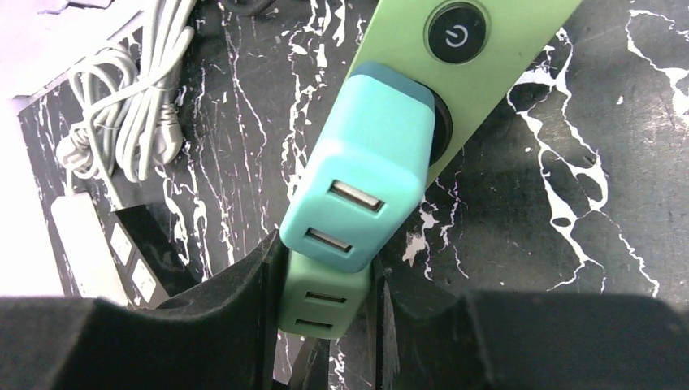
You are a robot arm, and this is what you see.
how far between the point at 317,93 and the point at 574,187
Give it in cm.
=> 15.6
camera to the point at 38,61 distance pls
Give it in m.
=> 0.431
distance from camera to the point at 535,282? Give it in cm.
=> 17.7
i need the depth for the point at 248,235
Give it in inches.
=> 11.6
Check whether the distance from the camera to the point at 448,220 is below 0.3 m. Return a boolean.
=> True
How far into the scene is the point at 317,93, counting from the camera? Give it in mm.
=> 231
